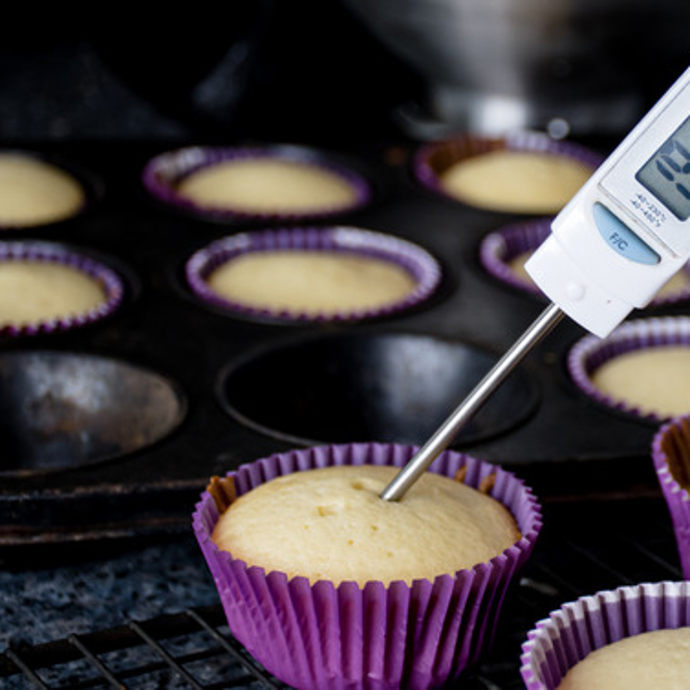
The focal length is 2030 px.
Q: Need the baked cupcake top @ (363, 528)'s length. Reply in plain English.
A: around 58 mm
